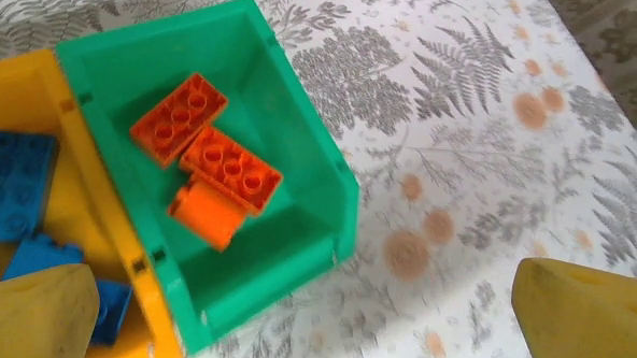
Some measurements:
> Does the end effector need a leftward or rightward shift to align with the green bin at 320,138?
Right.
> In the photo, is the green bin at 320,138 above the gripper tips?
Yes.
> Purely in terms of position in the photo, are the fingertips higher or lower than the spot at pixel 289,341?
Higher.
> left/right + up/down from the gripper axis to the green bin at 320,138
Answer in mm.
12 mm to the right, 44 mm down.
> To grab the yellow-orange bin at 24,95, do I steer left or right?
Left.
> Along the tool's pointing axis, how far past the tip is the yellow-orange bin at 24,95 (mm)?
Roughly 140 mm.
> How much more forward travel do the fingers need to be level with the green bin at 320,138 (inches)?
Roughly 6.1 in.
